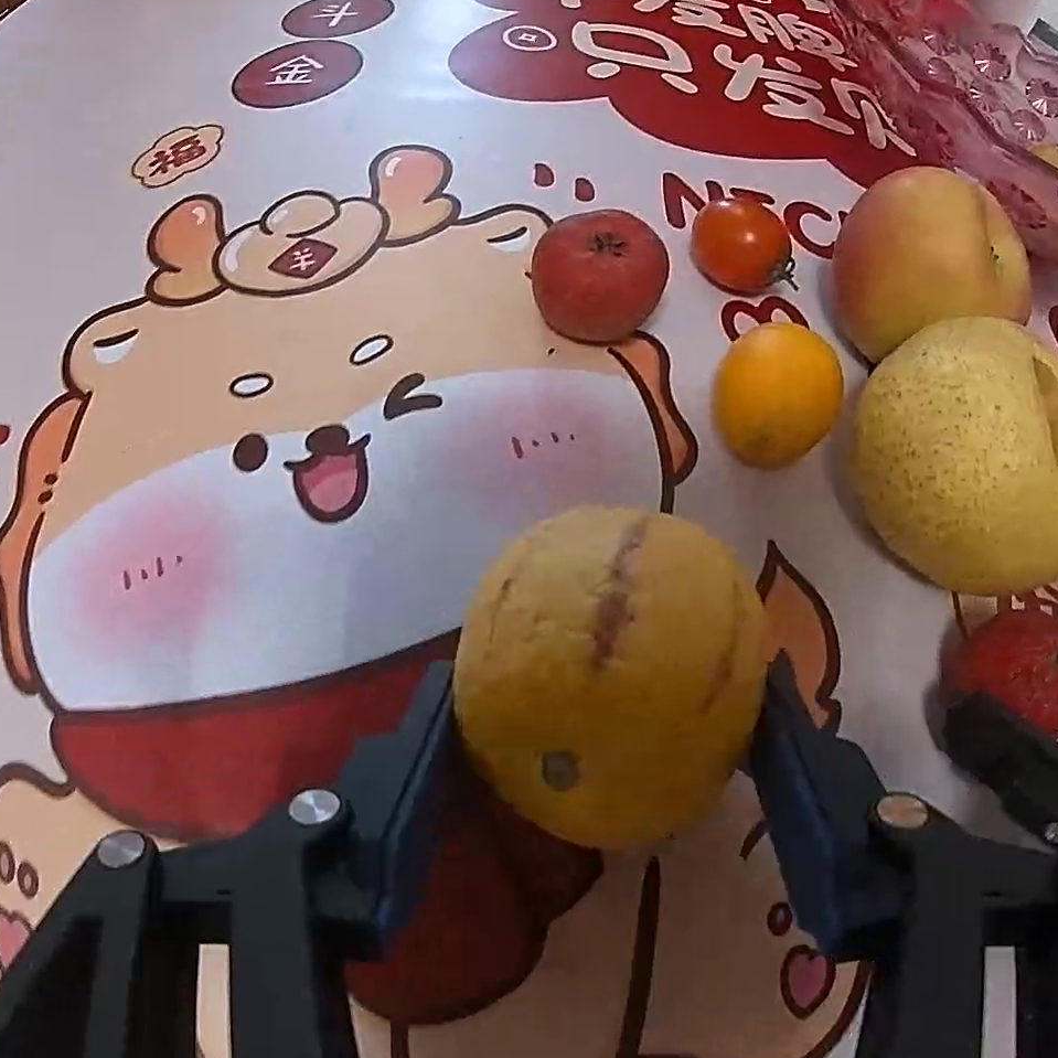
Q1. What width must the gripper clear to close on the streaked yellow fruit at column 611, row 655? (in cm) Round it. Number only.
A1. 4

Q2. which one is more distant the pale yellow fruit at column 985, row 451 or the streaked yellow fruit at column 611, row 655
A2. pale yellow fruit

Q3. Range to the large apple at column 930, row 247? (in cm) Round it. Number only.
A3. 15

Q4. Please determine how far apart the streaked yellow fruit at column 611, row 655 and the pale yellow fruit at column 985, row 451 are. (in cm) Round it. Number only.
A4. 9

